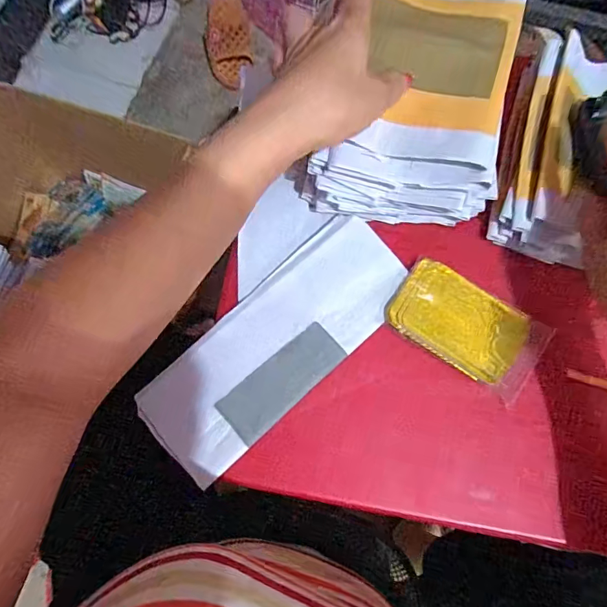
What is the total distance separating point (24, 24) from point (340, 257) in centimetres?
115.4

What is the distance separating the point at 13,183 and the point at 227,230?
2.621ft

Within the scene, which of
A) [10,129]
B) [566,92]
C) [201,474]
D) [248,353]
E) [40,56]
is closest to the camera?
[201,474]

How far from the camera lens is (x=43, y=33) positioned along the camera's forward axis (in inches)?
43.62

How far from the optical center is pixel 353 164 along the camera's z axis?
33.2 centimetres

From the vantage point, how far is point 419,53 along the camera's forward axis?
1.088 ft

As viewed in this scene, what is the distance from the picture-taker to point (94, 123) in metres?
0.997

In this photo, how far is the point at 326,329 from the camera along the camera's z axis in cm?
34.5

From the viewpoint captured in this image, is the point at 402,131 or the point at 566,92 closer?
the point at 402,131

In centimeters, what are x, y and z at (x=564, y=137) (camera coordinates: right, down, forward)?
(21.9, -13.6, 37.0)

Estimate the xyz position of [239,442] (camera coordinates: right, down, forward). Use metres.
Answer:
(-0.049, 0.108, 0.315)

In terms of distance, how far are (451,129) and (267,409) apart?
0.247 metres

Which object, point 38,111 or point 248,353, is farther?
point 38,111

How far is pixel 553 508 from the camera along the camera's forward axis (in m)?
0.302

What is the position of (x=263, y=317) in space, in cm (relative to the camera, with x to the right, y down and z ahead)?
(-3.2, 1.4, 34.8)

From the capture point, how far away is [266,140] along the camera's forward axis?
0.823ft

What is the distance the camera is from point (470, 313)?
34.3 cm

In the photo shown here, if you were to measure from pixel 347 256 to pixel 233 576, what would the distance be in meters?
0.251

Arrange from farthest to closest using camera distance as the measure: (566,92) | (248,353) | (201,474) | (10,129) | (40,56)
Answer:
(40,56), (10,129), (566,92), (248,353), (201,474)

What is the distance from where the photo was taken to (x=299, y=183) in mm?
387

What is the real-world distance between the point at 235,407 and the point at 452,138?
0.255 meters

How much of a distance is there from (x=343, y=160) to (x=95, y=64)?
105.4 cm

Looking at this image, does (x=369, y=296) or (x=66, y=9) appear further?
(x=66, y=9)
